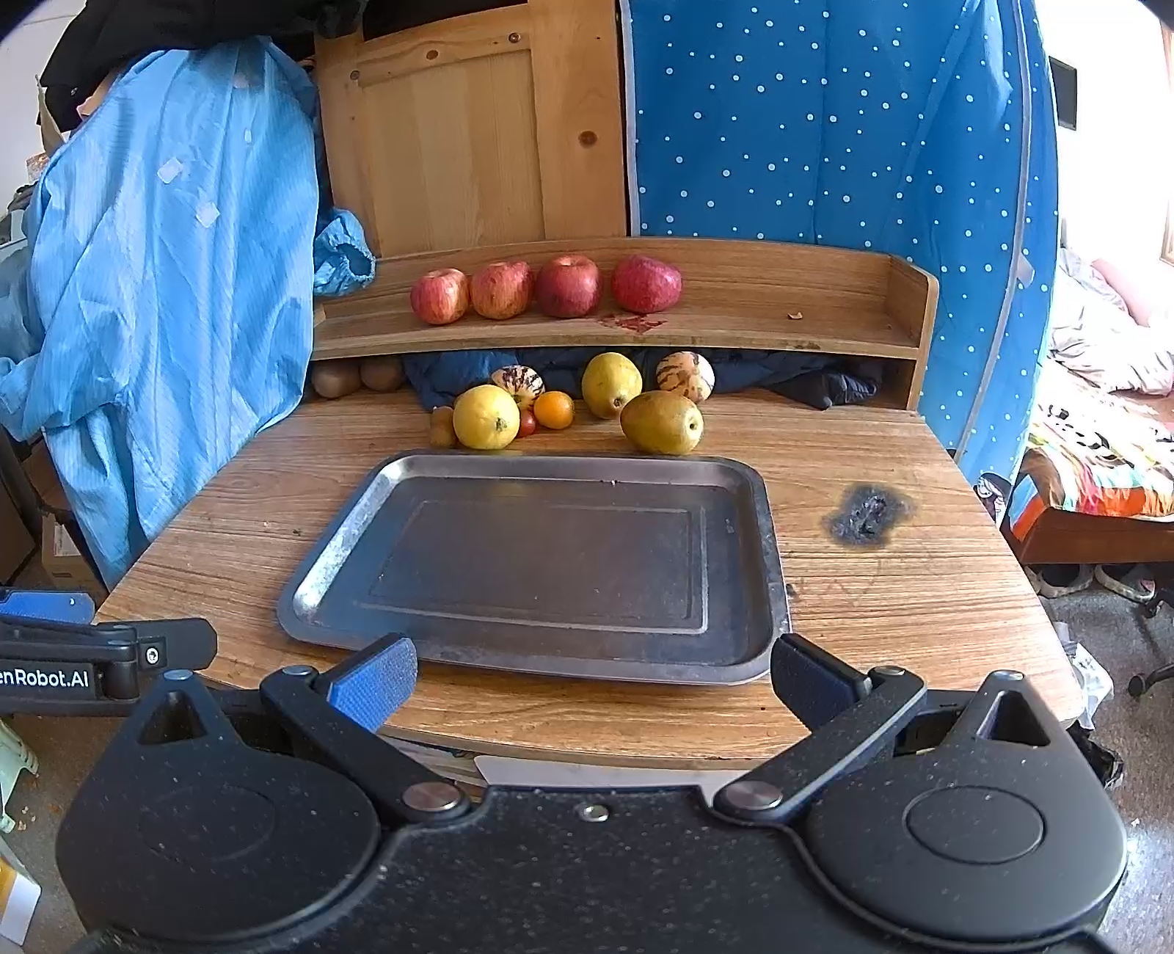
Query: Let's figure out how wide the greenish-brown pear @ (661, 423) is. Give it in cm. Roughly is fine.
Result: 6
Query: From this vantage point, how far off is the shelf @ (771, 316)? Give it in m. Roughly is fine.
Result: 0.50
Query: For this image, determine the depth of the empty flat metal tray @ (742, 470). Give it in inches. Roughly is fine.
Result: 15
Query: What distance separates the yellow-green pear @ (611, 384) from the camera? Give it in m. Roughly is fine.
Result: 0.45
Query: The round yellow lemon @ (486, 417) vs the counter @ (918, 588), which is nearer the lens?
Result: counter
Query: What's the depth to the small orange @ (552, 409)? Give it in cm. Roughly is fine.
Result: 46
